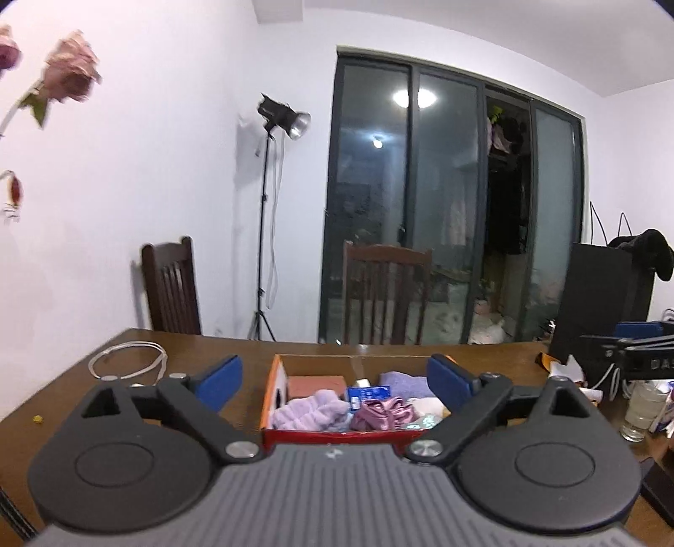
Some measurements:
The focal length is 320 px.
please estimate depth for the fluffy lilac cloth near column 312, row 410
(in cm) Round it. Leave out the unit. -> 38
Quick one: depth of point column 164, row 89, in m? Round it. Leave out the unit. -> 0.77
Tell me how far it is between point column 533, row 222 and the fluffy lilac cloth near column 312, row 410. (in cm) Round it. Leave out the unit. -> 250
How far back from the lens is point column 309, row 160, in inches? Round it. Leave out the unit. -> 74
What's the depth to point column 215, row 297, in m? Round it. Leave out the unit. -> 1.66
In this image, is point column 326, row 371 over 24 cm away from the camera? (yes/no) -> yes
